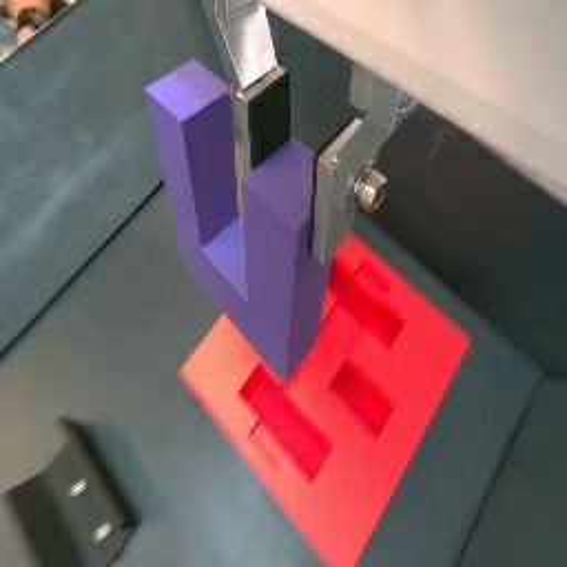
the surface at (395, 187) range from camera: 44 cm
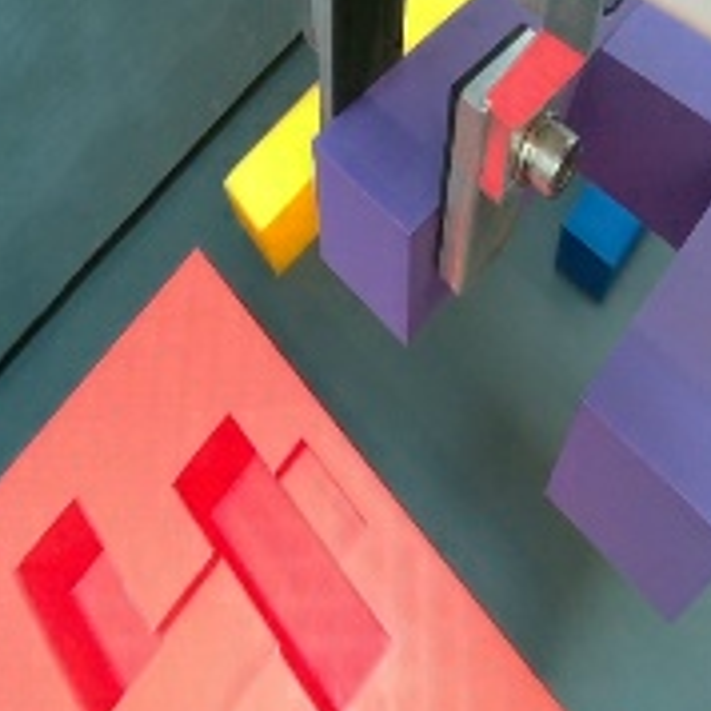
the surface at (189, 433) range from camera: 28 cm
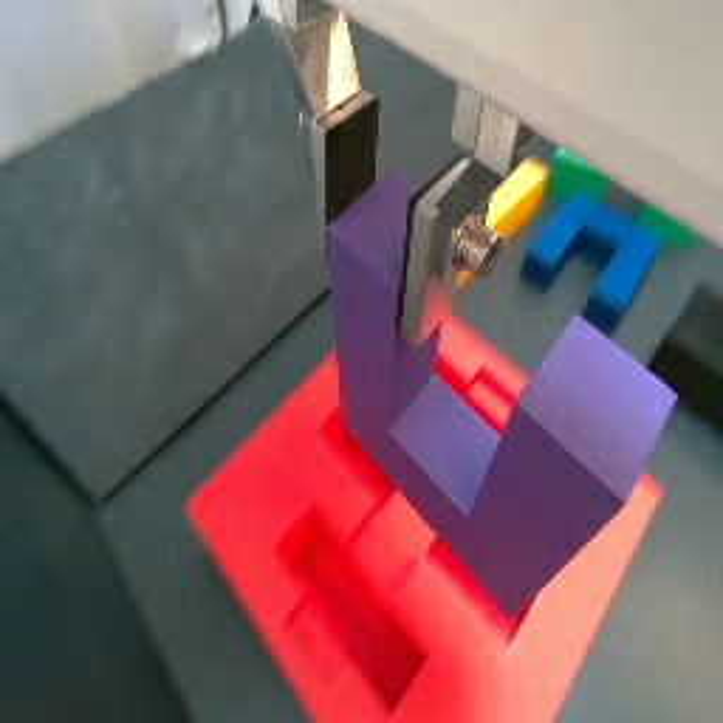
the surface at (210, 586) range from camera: 33 cm
